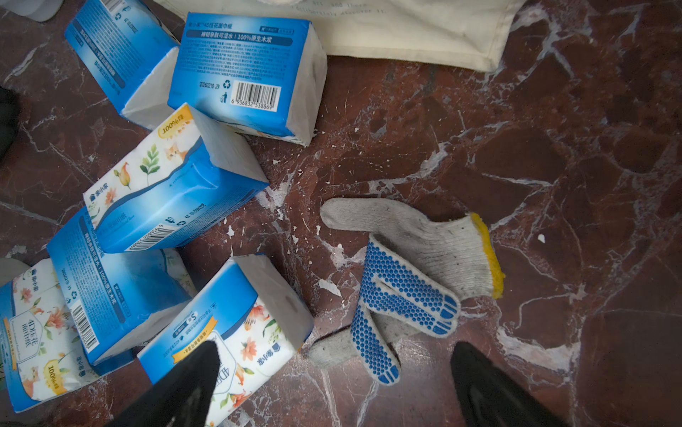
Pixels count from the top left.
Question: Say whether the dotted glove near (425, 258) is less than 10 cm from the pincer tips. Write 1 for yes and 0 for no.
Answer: 0

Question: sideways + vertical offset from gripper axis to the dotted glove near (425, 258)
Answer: right: 8.6 cm, down: 4.8 cm

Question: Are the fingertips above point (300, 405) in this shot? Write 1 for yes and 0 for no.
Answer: 1

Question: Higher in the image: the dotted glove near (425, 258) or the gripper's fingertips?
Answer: the dotted glove near (425, 258)

